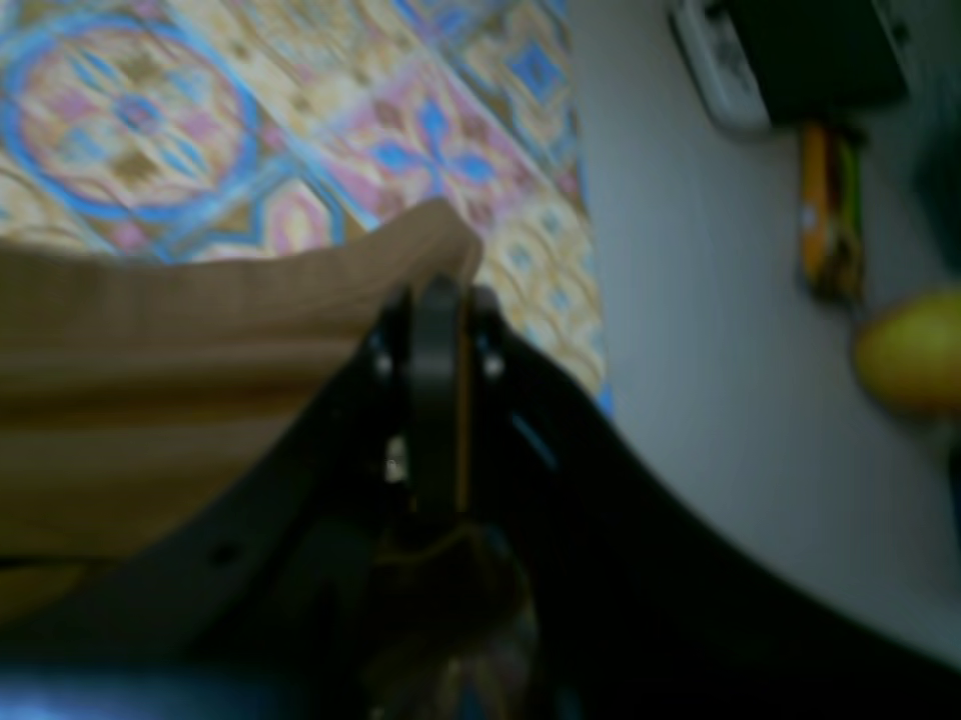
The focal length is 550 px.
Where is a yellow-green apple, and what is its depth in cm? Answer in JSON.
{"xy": [940, 351], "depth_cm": 31.0}
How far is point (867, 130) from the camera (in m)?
0.419
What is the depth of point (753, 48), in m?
0.366
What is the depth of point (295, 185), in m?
0.230
